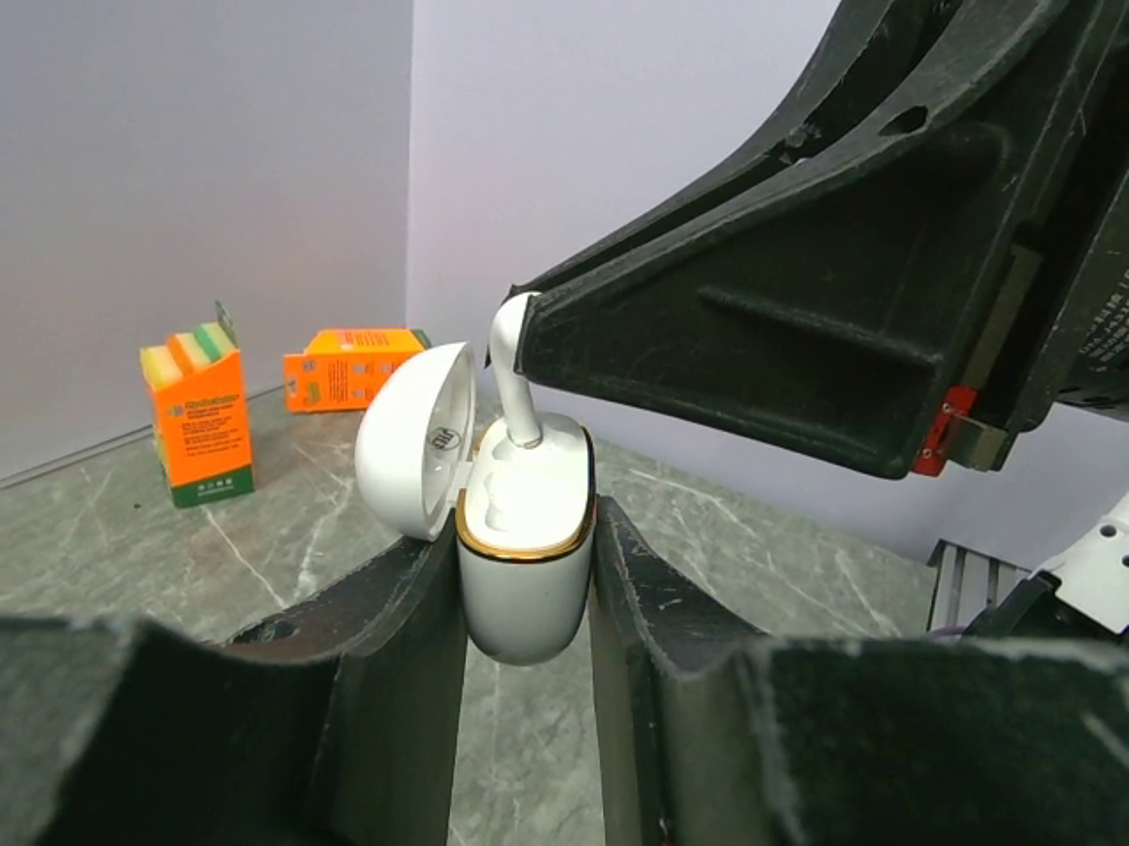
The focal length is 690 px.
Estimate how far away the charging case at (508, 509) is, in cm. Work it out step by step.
Real span ~ 5.1 cm
Opposite edges: (399, 369), (583, 605)
Span in pixels = sqrt((583 - 399)**2 + (605 - 369)**2) = 299 px
Distance from the camera = focal length * real span / span in pixels = 690 * 5.1 / 299 = 11.8 cm
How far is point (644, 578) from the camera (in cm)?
9.6
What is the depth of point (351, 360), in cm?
75.4
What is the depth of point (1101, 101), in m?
0.12
